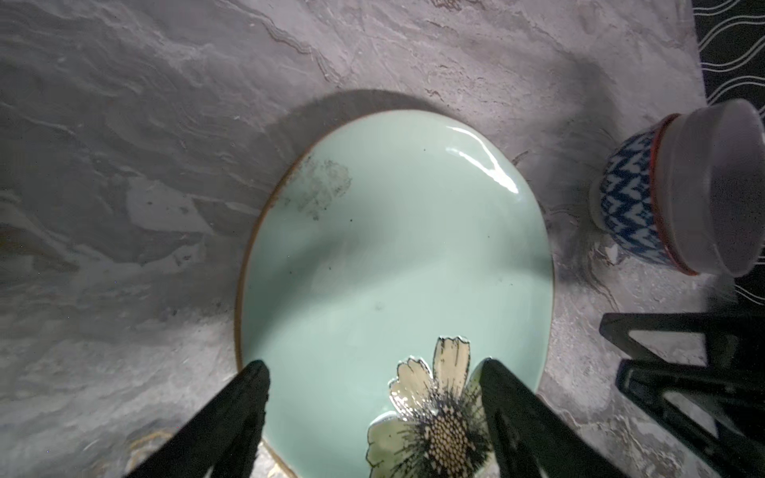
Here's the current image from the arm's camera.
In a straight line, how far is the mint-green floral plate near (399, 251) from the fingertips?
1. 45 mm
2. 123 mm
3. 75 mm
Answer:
3
